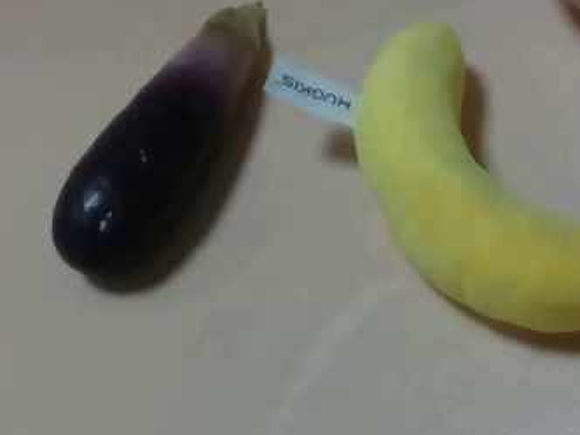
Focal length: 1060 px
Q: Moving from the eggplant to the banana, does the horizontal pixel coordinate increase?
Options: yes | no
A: yes
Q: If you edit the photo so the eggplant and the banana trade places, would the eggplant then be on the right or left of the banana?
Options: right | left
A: right
